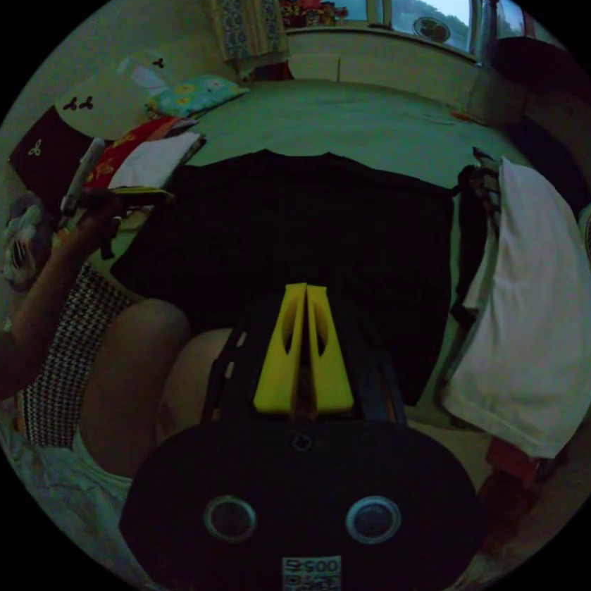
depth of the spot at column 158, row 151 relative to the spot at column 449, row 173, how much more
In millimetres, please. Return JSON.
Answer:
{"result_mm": 147}
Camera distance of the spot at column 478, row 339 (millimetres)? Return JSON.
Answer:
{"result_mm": 187}
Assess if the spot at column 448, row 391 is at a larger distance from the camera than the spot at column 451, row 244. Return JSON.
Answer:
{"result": false}
